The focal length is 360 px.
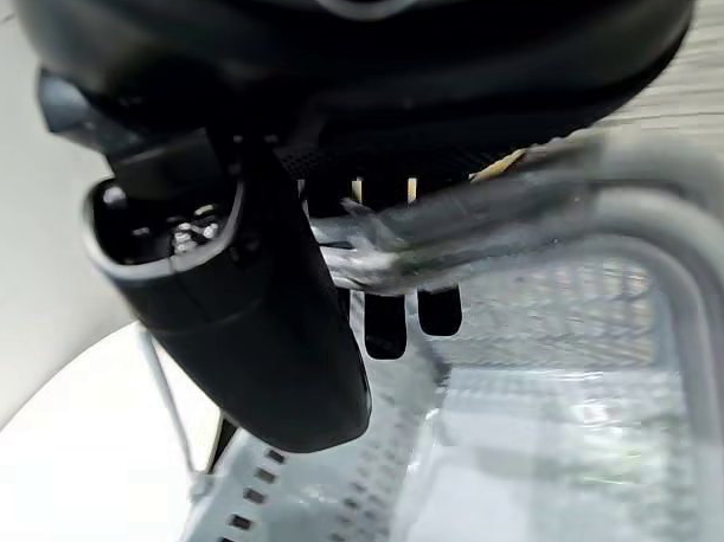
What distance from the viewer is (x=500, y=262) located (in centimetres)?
10.6

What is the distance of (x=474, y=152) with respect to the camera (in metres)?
0.067

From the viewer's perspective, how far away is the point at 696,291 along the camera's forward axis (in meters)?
0.120

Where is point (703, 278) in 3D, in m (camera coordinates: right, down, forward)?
(0.111, 0.003, 0.118)

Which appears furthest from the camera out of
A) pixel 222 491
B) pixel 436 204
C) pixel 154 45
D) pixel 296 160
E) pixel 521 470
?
pixel 521 470

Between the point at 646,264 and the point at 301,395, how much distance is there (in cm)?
12.3

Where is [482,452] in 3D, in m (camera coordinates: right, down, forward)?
(0.109, 0.164, 0.317)

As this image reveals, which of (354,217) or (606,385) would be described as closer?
(354,217)

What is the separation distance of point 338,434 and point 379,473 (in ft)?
0.864

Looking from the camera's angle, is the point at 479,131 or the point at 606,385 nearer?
the point at 479,131

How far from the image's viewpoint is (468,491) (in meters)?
0.301

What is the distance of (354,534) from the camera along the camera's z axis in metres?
0.279

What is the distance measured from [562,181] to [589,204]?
0.040 ft

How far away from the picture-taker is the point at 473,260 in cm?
10.3

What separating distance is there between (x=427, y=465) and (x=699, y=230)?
0.966 ft

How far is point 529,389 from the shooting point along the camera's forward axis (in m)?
0.329

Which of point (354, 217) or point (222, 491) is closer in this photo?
point (354, 217)

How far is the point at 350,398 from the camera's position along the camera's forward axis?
83 mm

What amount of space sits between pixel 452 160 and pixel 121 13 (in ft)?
0.179

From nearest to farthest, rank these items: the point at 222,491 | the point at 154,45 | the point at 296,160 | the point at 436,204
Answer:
1. the point at 154,45
2. the point at 296,160
3. the point at 436,204
4. the point at 222,491

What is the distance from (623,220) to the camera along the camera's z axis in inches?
4.48

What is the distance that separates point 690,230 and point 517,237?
0.187 feet

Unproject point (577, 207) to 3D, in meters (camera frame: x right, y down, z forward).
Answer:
(0.066, -0.019, 0.113)
